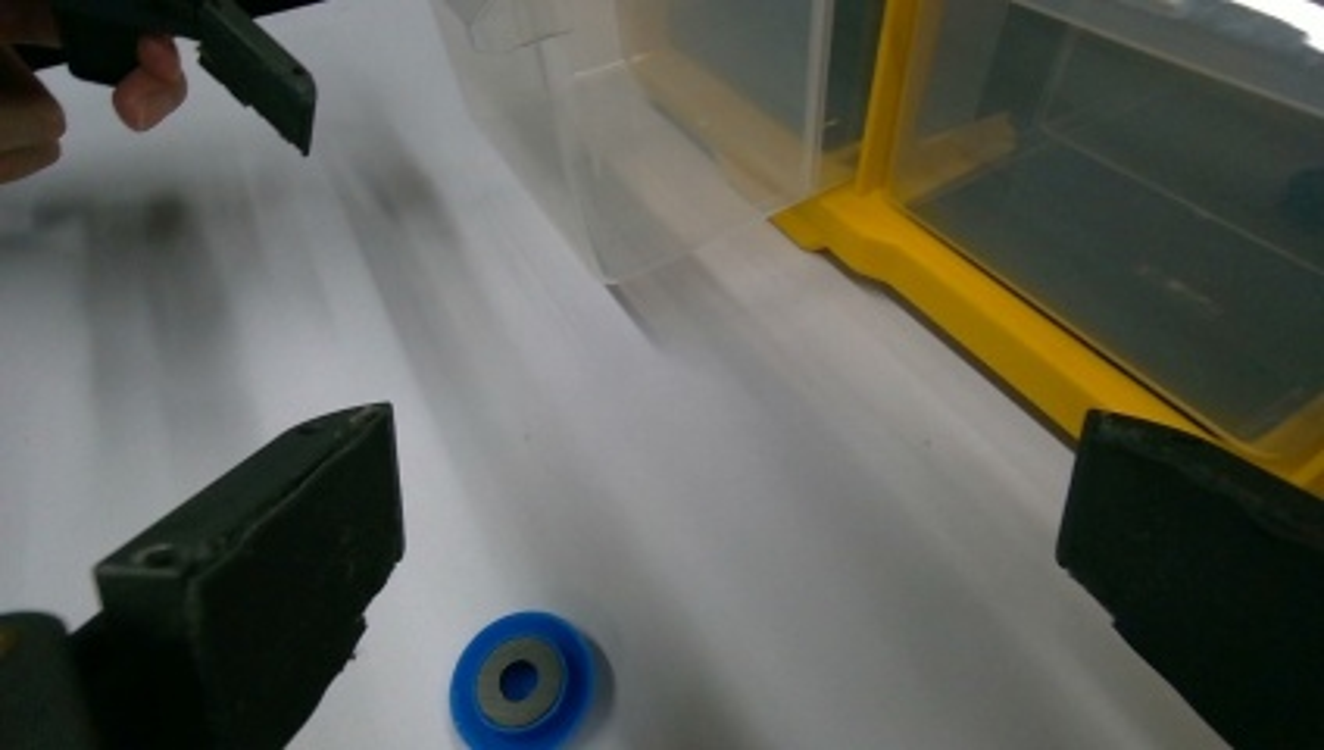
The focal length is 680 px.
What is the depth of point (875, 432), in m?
0.178
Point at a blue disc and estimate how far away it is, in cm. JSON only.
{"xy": [526, 679], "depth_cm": 14.0}
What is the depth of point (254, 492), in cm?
6.3
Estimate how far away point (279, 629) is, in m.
0.062
